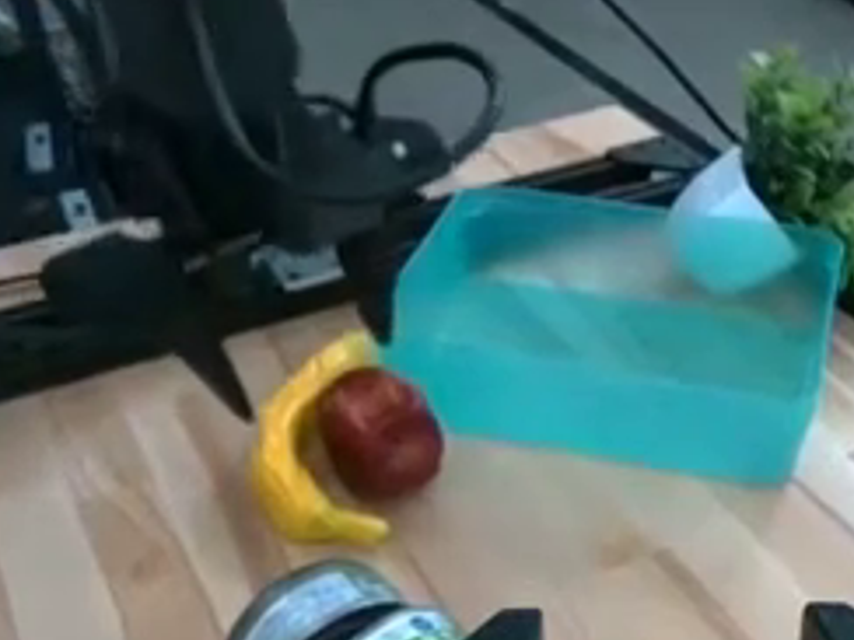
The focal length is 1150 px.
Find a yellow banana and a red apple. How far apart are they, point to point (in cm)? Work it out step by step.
Yellow banana: at (309, 519), depth ~ 58.5 cm
Red apple: at (372, 414), depth ~ 59.6 cm
Offset across the image ~ 6.2 cm
Depth offset = 59.6 - 58.5 = 1.1 cm
Straight-line distance = sqrt(offset across the image**2 + depth offset**2) = sqrt(6.2**2 + 1.1**2) = 6.3 cm
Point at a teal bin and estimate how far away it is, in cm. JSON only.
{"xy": [505, 313], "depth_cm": 76.3}
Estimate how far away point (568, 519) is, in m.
0.61
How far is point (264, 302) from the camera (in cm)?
74.3
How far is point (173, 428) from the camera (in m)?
0.67
